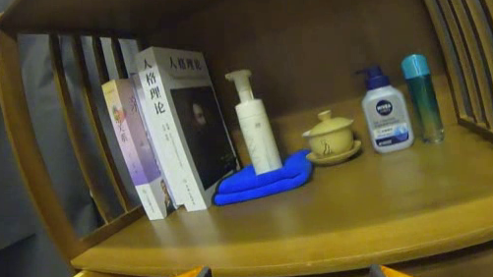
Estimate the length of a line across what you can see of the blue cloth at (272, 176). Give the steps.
Physical span ≈ 14.0 cm
Edges: (214, 193), (312, 166)
Span in pixels = √((312 - 214)² + (193 - 166)²) = 102 px
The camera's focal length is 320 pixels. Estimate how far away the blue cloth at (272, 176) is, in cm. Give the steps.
Distance = focal length · physical span / span in pixels = 320 · 14.0 / 102 = 43.9 cm
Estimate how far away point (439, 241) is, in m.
0.195
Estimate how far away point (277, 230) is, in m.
0.298
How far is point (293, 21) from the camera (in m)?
0.523
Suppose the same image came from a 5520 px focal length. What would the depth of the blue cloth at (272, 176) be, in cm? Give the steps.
Distance = focal length · physical span / span in pixels = 5520 · 14.0 / 102 = 757.6 cm
